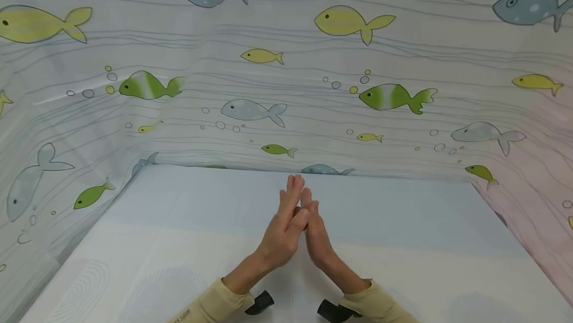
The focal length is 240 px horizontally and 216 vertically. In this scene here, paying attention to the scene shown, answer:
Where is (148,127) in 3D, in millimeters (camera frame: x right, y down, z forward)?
(-356, -97, 607)

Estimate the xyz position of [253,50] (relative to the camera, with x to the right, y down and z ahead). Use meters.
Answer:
(-0.070, -0.262, 0.514)

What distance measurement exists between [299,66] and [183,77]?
26.4 cm

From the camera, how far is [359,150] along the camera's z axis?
683 millimetres

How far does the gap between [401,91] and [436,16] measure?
158 millimetres

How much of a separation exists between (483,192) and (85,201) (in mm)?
1024

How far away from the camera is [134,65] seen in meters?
0.51

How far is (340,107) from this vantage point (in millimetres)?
598

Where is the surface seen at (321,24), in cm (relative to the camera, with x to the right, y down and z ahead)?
(6.8, -29.8, 48.1)

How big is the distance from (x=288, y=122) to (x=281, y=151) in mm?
105

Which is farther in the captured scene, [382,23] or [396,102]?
[396,102]

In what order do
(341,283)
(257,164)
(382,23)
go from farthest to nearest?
1. (257,164)
2. (382,23)
3. (341,283)

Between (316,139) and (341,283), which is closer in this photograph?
(341,283)

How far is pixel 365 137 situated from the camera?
651 millimetres

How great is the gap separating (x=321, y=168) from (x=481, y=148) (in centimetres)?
43.1

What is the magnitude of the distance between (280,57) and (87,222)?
594 millimetres

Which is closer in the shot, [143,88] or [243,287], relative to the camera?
[243,287]

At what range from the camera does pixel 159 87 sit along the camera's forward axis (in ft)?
1.80

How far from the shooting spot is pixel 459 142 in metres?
0.66

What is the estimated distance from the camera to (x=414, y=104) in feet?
1.93

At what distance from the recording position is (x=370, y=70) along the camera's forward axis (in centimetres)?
53.3

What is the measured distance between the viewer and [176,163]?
733 millimetres

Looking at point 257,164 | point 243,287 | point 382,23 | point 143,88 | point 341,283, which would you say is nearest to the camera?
point 243,287
